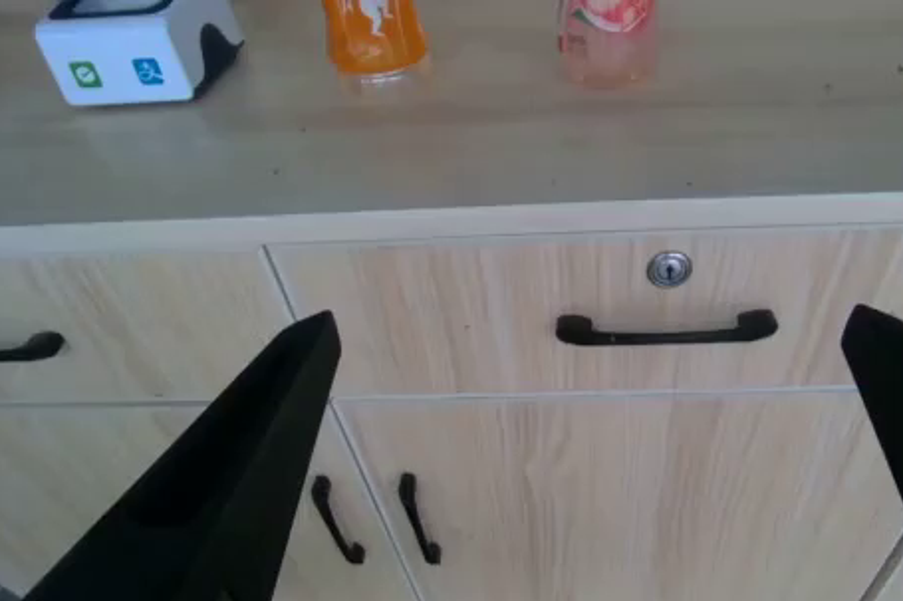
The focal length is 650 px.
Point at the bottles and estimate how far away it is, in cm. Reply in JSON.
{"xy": [378, 32], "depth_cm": 38.9}
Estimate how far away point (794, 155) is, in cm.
33.0
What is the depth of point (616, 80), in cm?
39.4
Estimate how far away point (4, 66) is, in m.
0.491
